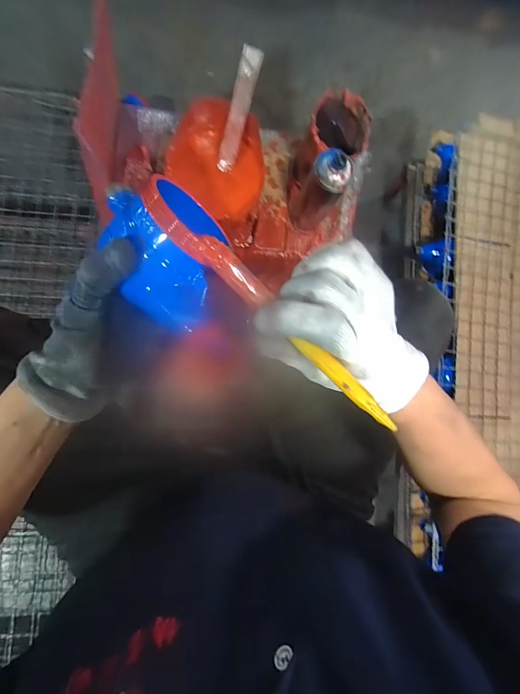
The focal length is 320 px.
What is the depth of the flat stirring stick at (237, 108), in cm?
48.6
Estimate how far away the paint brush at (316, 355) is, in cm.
19.8
